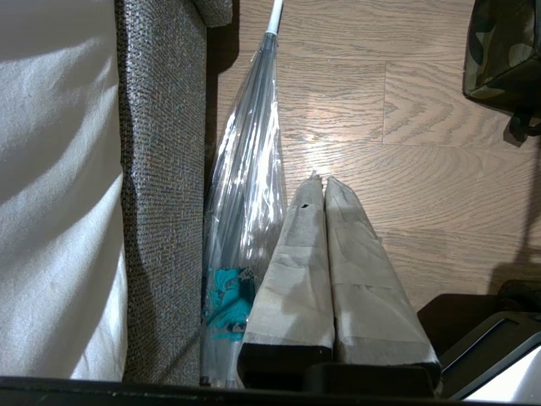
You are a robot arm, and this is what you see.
Find the distance between the spot at pixel x=409, y=255 and the camera. Roughly is fine.
58 centimeters.
Could you estimate how far the spot at pixel x=392, y=144 is from the camera? Roughly is fine.
58 centimeters.
How far into the scene is the camouflage bag at x=495, y=62, counting from the camera? Roughly is fine.
48 centimeters.
From where this photo was taken, how far away is the spot at pixel x=202, y=304? Roughly is fine.
52 centimeters.
I need to know: is the spot at pixel x=171, y=320 nearer the camera than the spot at pixel x=142, y=128 is?
No.
How far does the camera sit from the spot at pixel x=461, y=243? Roughly is fine.
57 centimeters.
What's the distance from my viewpoint to the spot at pixel x=253, y=111? Roughly is fine.
56 centimeters.
How far is the spot at pixel x=142, y=128 located from the camouflage bag at x=495, y=62? Roughly is fine.
46 centimeters.
